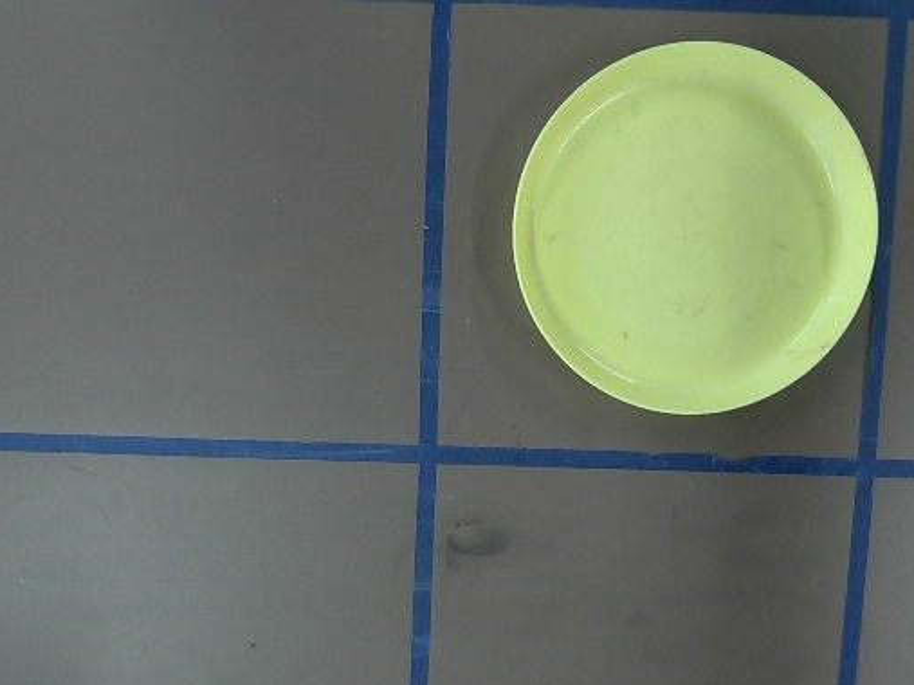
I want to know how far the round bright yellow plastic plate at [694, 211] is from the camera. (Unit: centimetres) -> 43.1
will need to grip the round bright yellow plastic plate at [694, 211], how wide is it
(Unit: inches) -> 7.2
